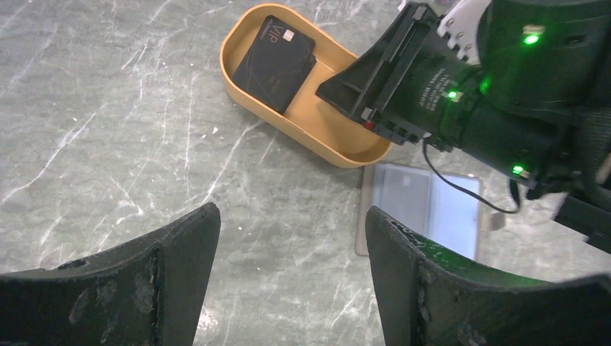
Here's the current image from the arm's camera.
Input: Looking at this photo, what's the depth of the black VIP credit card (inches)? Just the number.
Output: 12.2
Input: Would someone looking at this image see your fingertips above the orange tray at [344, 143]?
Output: no
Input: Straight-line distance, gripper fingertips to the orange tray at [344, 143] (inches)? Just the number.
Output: 8.3
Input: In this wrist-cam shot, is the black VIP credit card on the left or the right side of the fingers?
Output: left
